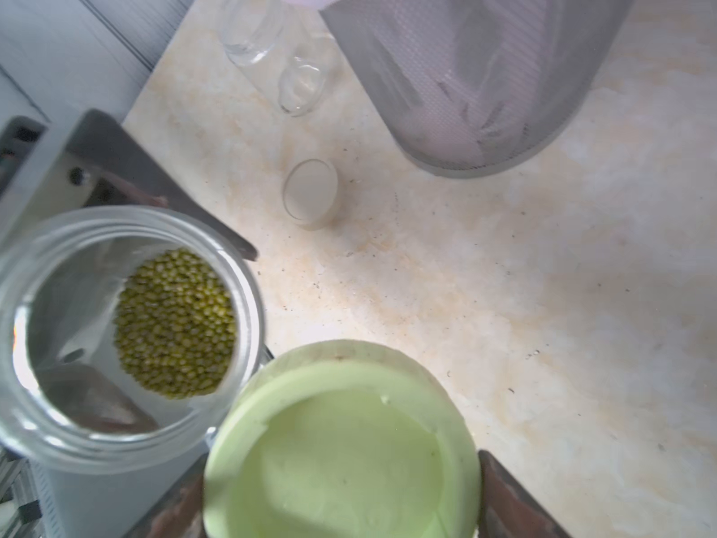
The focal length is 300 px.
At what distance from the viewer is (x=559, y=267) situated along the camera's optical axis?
26.2cm

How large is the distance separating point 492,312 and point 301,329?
0.20m

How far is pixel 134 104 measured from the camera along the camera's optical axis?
556 millimetres

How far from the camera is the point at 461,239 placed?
11.68 inches

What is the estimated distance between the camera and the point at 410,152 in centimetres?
31.2

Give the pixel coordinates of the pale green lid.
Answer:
(341, 447)

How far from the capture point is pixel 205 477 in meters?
0.08

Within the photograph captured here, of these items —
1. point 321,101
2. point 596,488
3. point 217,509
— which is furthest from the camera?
point 321,101

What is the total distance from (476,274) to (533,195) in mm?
82

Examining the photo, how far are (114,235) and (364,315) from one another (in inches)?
9.53

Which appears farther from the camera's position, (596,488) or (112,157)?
(596,488)

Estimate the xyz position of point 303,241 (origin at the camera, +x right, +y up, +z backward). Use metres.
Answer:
(-0.068, 0.029, -0.366)

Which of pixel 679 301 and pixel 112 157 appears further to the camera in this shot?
pixel 679 301

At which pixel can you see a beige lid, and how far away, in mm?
(310, 193), 353 mm

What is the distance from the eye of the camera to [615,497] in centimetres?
22.1

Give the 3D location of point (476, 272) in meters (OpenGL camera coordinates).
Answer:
(0.110, -0.004, -0.286)

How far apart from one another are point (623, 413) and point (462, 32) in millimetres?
267

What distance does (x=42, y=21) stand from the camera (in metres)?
0.43

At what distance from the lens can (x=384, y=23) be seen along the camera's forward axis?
0.17 meters
